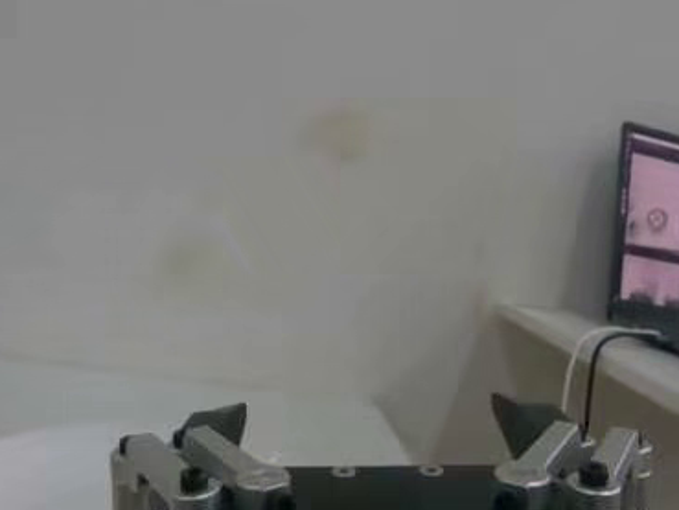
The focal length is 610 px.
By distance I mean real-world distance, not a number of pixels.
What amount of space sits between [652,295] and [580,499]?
690mm

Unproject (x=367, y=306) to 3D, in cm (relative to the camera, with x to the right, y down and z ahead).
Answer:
(3.5, 6.6, 77.8)

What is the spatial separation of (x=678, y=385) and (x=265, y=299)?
0.451 meters

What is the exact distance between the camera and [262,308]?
749 mm

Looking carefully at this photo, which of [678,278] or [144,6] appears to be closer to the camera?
[144,6]

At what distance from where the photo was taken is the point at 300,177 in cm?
73.8

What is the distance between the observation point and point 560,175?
81.3 cm

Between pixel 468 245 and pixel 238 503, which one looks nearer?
pixel 238 503

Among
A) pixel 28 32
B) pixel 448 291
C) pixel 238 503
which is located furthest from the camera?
pixel 448 291

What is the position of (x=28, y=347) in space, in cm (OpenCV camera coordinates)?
(-35.4, 10.5, 69.4)

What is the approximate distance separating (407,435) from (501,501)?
2.253 ft

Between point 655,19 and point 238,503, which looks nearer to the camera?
point 238,503

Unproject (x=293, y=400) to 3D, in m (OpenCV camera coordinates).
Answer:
(-0.056, 0.176, 0.738)

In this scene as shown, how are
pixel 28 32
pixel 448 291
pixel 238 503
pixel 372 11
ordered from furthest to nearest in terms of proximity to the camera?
pixel 448 291 → pixel 372 11 → pixel 28 32 → pixel 238 503

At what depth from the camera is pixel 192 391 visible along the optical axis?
0.699 m

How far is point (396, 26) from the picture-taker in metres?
0.738

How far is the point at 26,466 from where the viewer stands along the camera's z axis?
0.447 m

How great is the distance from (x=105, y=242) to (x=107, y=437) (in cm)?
26.5

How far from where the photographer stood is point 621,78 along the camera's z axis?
81.4 cm

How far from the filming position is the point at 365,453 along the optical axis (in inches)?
24.58

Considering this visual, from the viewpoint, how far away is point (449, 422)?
0.827 m

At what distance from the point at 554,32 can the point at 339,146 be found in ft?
1.050

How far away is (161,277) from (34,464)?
0.296 m
